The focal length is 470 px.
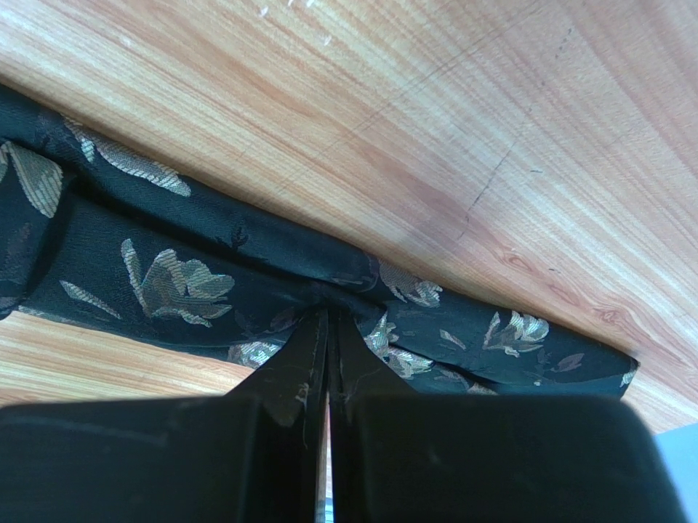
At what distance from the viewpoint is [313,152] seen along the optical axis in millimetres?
104

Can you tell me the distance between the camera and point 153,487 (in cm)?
3.0

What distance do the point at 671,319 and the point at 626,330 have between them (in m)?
0.01

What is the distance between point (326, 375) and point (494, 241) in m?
0.07

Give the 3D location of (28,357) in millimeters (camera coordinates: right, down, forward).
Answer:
(-119, 35, 168)

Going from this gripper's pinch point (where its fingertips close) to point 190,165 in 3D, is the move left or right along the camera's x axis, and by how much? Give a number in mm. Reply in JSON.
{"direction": "left", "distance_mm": 30}

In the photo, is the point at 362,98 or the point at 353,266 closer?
the point at 362,98

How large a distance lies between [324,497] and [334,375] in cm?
2.2

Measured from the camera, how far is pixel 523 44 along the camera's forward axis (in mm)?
88

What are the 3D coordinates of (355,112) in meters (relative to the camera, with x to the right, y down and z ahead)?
(0.001, -0.031, 0.097)

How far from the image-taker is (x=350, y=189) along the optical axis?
0.372 ft

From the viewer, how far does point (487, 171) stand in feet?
0.37

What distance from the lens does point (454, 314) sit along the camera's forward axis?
0.488ft

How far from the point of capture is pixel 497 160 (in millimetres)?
109

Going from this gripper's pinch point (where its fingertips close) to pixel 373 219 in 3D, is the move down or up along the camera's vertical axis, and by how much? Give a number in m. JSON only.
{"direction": "up", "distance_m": 0.027}

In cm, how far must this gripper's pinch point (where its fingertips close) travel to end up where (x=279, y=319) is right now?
2.0

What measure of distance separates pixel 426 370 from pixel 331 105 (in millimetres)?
108

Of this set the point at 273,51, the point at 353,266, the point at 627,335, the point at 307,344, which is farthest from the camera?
the point at 627,335

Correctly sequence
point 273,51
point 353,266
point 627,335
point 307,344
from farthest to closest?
1. point 627,335
2. point 353,266
3. point 307,344
4. point 273,51

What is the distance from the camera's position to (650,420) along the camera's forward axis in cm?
25.3

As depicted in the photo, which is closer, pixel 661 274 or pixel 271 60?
pixel 271 60

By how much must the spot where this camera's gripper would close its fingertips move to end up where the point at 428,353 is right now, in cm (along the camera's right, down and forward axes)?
(3.3, 1.5, 1.2)

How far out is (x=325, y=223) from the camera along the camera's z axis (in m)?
0.12

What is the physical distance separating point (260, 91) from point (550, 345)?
0.13 metres

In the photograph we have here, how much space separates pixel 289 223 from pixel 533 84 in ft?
0.21

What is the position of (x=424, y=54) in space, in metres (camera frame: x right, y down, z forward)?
(0.014, -0.039, 0.088)

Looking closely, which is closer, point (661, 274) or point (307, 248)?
point (307, 248)
